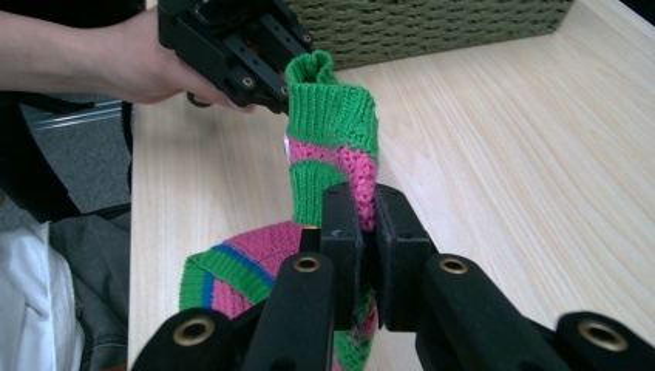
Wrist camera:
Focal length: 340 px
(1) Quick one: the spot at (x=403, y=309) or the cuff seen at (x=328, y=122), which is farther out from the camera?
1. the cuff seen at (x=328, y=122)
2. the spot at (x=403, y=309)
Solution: 1. the cuff seen at (x=328, y=122)
